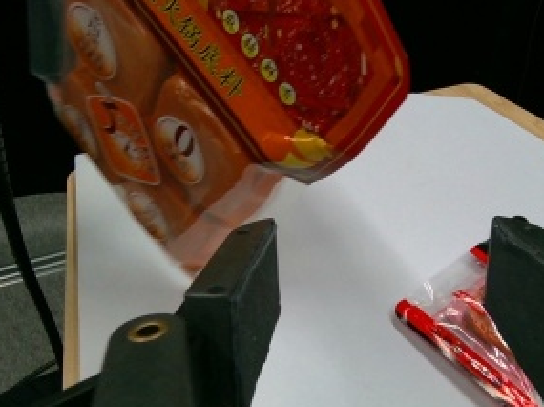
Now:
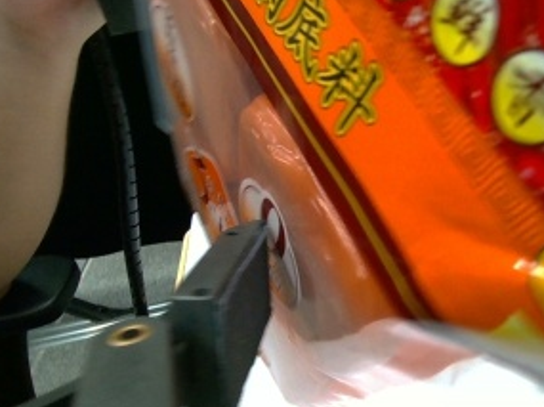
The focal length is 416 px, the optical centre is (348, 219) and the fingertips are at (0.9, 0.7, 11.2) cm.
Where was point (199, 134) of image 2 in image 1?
[115, 88]
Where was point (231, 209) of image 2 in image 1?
[145, 134]
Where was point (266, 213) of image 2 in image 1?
[179, 134]
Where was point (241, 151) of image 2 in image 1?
[161, 101]
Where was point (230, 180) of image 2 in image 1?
[145, 117]
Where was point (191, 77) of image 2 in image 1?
[114, 55]
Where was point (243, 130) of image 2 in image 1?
[166, 91]
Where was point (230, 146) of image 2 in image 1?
[149, 98]
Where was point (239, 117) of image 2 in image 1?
[163, 83]
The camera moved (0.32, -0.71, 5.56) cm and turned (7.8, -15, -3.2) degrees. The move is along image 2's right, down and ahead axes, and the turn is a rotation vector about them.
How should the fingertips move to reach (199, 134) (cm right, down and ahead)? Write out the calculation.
Same point in image 1: (115, 88)
Lens distortion: small
Without the rotation = (115, 88) rotated by (-7.8, 15, 3.2) degrees = (252, 149)
Parallax in x = 252 - 199 = 53 px
Pixels from centre = 252 - 348 = -96 px
Depth = (focal length * move right - pixels from centre * move ahead) / parallax = (416 * 0.32 - (-96) * 5.56) / 53 = (133.12 - (-533.76)) / 53 = 666.88 / 53 = 12.6 cm
Right of the camera = (x - centre x) * depth / focal length = (199 - 348) * 12.6 / 416 = -4.5 cm
Down from the camera = (y - centre y) * depth / focal length = (134 - 219) * 12.6 / 416 = -2.6 cm
Offset = (right, down, depth) - fingertips = (-4.5, -2.6, 12.6) - (0.9, 0.7, 11.2) = (-5.4, -3.3, 1.4) cm
Between the fingers? no
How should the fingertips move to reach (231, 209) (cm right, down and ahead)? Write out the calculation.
Same point in image 1: (145, 134)
Lens distortion: small
Without the rotation = (145, 134) rotated by (-7.8, 15, 3.2) degrees = (272, 189)
Parallax in x = 272 - 231 = 41 px
Pixels from centre = 272 - 348 = -76 px
Depth = (focal length * move right - pixels from centre * move ahead) / parallax = (416 * 0.32 - (-76) * 5.56) / 41 = (133.12 - (-422.56)) / 41 = 555.68 / 41 = 13.6 cm
Right of the camera = (x - centre x) * depth / focal length = (231 - 348) * 13.6 / 416 = -3.8 cm
Down from the camera = (y - centre y) * depth / focal length = (209 - 219) * 13.6 / 416 = -0.3 cm
Offset = (right, down, depth) - fingertips = (-3.8, -0.3, 13.6) - (0.9, 0.7, 11.2) = (-4.7, -1.0, 2.4) cm
Between the fingers? no
